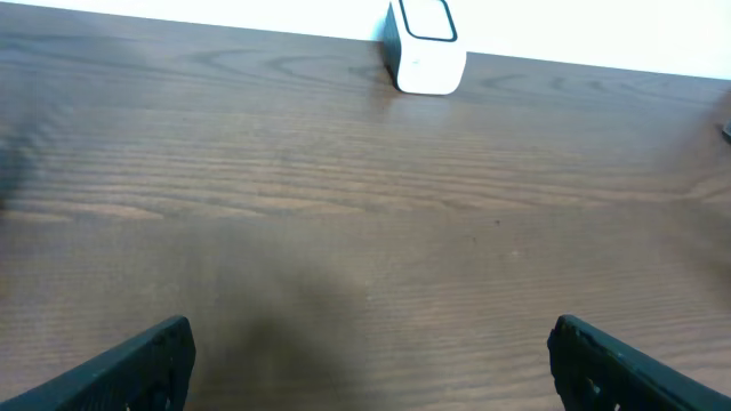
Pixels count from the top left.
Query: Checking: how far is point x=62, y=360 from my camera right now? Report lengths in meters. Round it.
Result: 0.21
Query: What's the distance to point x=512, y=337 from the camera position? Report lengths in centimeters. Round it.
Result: 27
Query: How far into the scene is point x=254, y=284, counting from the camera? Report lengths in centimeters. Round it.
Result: 26
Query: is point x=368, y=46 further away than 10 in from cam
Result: Yep.
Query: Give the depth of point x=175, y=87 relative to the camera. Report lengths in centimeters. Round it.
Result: 40
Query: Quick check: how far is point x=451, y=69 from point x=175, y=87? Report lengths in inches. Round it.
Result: 13
